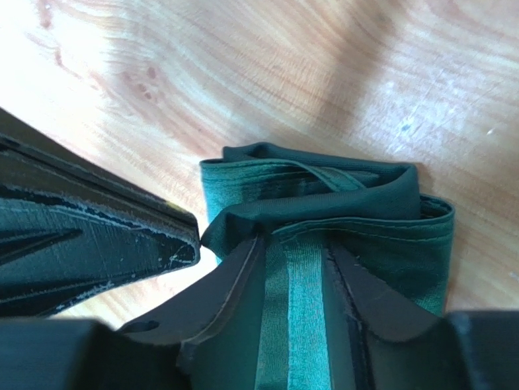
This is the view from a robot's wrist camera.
(1) Compute the distance along the gripper's forward axis from the finger tips to the cloth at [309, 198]. Report lengths in millimeters.
Solution: 6
(2) Does the direction the gripper faces take it within 9 millimeters of the cloth?
Solution: no
